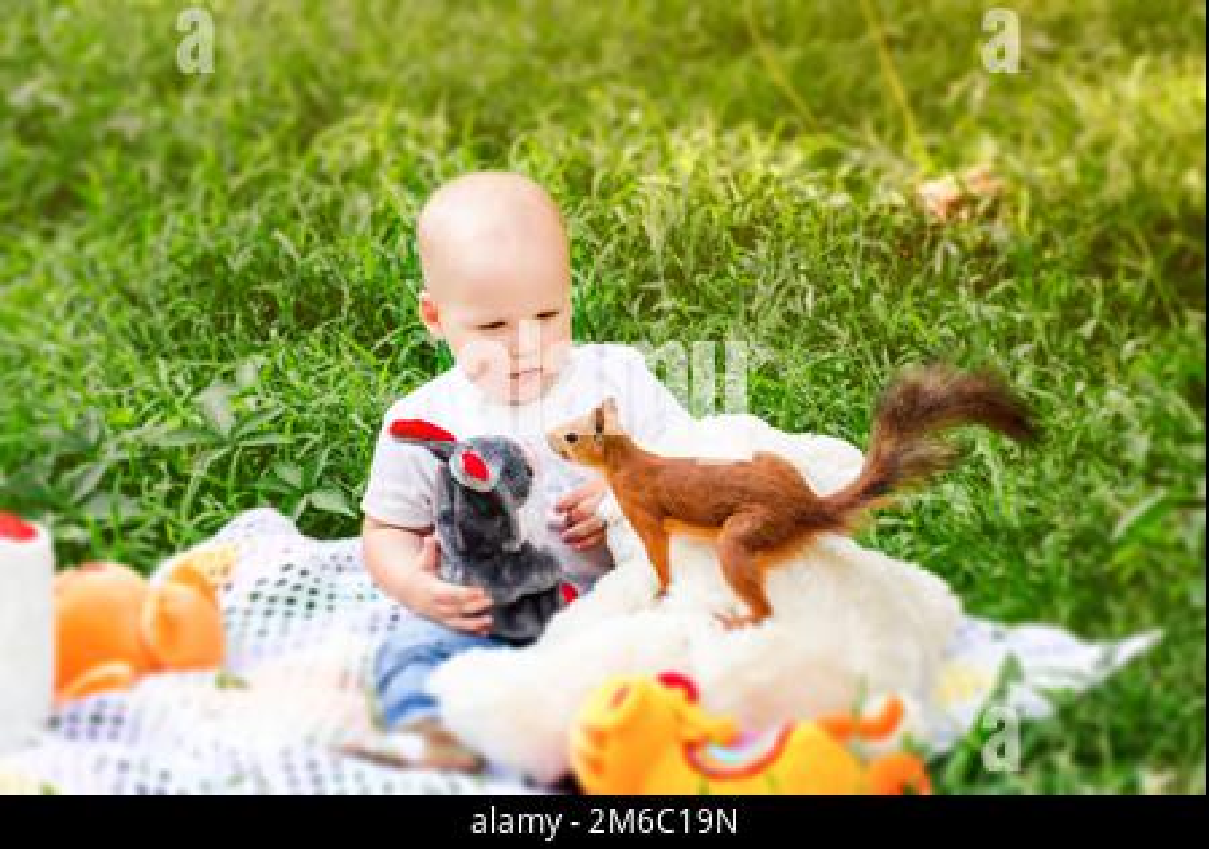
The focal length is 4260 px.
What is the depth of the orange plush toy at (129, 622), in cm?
299.0
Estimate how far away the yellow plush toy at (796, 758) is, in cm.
288.9
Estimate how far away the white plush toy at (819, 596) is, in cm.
295.1
